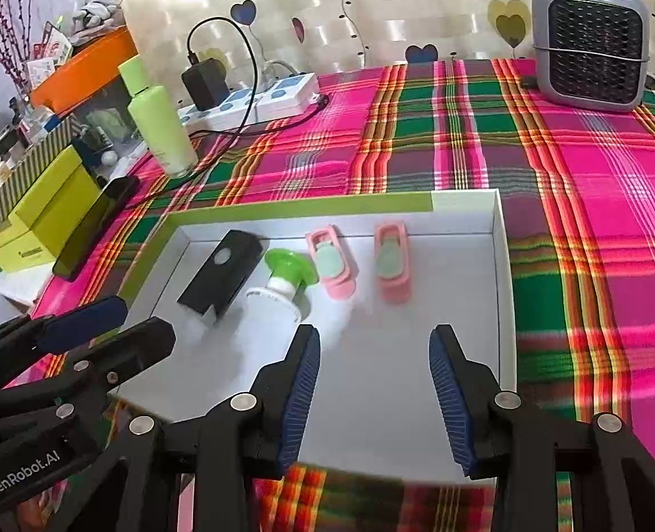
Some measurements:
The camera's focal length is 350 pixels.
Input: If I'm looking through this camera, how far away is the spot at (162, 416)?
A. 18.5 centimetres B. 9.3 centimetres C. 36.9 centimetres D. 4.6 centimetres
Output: A
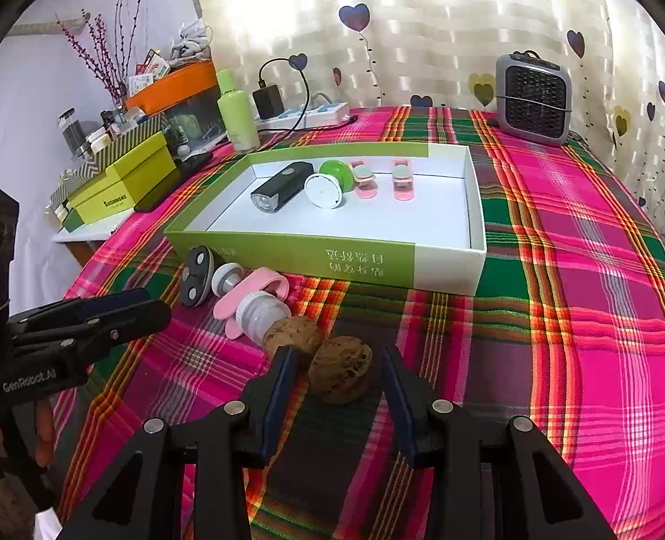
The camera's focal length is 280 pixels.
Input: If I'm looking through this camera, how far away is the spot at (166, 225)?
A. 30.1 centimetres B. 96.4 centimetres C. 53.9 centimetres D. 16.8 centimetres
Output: A
